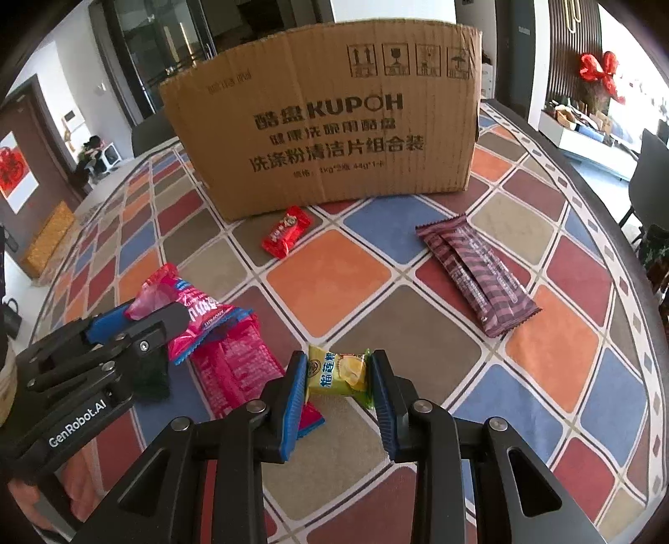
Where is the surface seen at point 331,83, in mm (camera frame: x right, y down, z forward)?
(-4, -130, 126)

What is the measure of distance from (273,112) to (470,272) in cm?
16.8

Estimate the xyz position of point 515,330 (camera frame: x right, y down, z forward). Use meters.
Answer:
(0.109, 0.026, 0.130)

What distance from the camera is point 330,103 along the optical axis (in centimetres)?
13.8

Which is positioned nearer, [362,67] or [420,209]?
[362,67]

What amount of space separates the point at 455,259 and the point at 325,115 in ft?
0.429

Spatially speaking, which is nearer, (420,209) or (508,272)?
(508,272)

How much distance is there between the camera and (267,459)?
0.200ft

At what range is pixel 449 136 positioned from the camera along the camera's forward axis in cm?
15.5

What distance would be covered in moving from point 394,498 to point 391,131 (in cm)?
22.3

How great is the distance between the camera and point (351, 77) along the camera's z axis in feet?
0.401

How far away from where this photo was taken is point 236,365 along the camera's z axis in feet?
0.428

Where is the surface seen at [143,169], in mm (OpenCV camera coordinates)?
(-513, -314, 482)

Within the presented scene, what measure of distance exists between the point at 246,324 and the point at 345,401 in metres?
0.073

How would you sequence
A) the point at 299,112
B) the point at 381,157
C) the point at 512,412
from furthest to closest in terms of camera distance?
the point at 381,157 > the point at 299,112 > the point at 512,412

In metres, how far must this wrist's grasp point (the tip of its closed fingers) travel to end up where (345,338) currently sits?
0.020

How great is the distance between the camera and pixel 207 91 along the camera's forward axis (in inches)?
4.69

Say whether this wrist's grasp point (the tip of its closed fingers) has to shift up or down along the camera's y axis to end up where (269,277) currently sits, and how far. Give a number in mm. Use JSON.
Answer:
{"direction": "up", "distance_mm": 44}

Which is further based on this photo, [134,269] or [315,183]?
[134,269]

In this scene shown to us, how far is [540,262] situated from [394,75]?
0.554 ft

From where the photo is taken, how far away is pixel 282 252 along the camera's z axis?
190 mm

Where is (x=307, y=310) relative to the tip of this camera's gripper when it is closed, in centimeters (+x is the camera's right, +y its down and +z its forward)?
(-2.1, -2.2, 3.3)

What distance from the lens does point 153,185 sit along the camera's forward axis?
1.210 feet

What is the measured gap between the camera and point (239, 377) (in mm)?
127

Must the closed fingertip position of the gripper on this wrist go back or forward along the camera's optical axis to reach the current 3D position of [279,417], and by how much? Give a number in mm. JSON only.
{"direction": "back", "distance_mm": 58}

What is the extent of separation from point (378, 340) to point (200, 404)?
0.120 meters

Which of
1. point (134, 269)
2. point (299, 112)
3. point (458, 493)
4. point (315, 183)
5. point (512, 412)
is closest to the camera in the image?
point (458, 493)
